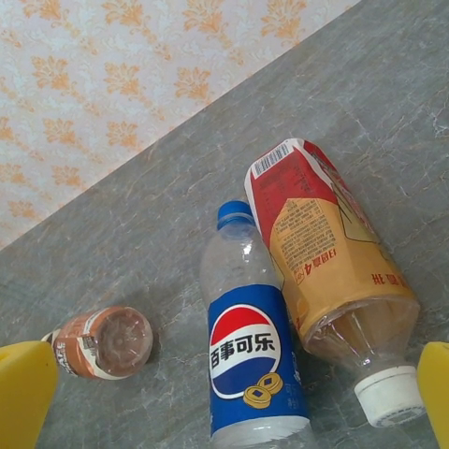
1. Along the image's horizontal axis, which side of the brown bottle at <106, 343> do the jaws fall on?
right
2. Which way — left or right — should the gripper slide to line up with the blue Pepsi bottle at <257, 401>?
right
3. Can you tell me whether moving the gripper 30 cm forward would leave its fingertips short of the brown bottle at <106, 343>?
Nope
